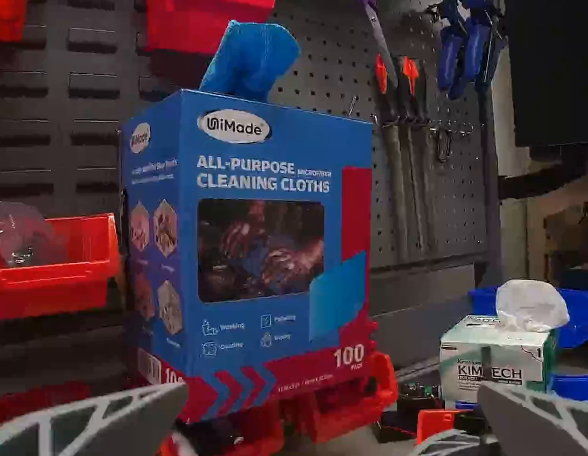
The point at x=166, y=370 or the point at x=80, y=27, which one's closer? The point at x=166, y=370.
the depth at the point at x=580, y=240 (cm)? Roughly 113.2 centimeters.
From the camera, how far is the point at x=136, y=298 (cm)? Roughly 39.7 centimeters.
Any idea how far the point at x=580, y=240 is from the point at x=213, y=108 (cm)? Roughly 116.0 centimeters.
What distance is the point at x=157, y=404 from the camera at (cm)? Roughly 9.6 centimeters.
Do you think the point at x=468, y=207 or the point at x=213, y=108 is closer to the camera? The point at x=213, y=108.
